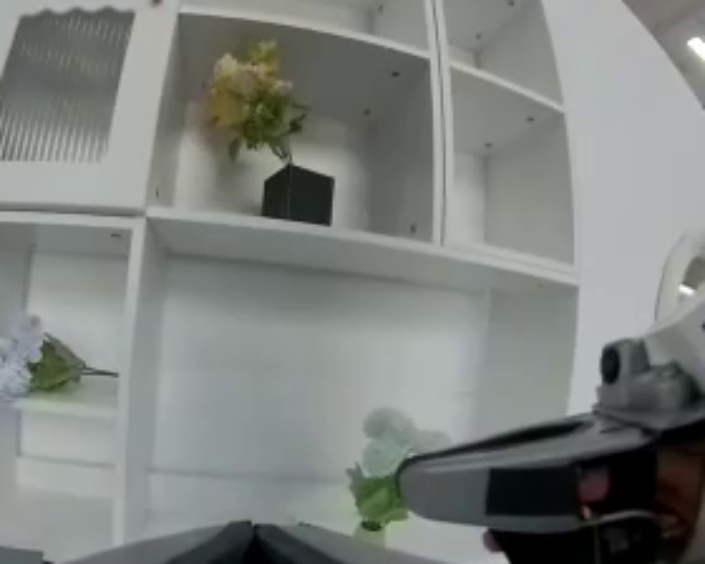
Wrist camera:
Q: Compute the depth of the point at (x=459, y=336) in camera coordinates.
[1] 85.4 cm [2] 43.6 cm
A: 1
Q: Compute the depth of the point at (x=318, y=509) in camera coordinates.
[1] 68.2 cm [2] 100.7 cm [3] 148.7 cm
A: 1
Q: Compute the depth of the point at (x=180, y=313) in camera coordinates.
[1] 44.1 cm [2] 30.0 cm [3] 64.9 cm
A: 3
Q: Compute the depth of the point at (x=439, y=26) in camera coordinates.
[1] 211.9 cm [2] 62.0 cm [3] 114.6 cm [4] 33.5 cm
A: 2
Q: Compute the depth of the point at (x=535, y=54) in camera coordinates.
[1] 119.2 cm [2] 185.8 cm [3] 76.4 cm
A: 3
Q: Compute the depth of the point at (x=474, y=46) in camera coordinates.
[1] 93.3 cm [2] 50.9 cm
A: 1
